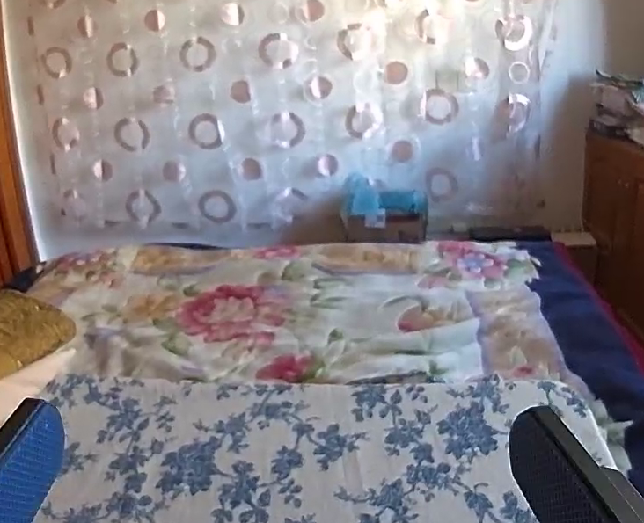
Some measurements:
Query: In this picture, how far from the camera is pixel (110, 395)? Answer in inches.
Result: 19.2 inches
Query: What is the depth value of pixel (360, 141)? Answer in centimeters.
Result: 210.9 centimeters
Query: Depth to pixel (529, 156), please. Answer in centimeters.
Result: 206.7 centimeters
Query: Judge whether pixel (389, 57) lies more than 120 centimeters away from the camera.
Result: Yep
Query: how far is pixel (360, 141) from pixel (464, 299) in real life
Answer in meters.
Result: 1.060 meters
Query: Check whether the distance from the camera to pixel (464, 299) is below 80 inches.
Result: Yep
